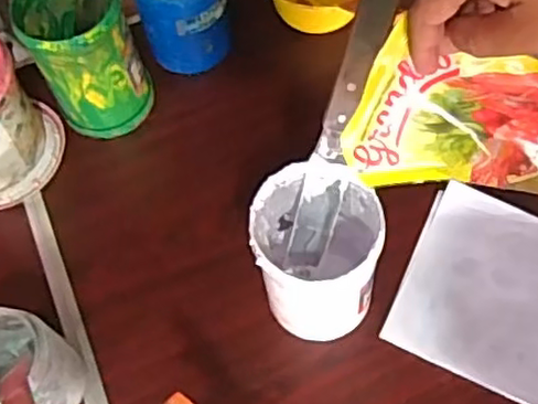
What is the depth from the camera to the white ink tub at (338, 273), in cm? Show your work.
Edge pixels: (314, 157), (314, 343)
Actual span across the view: about 14.8 cm
Span in pixels = 343 - 157 = 186 px
Focal length: about 710 px
Depth = focal length * actual span / span in pixels = 710 * 14.8 / 186 = 56.5 cm
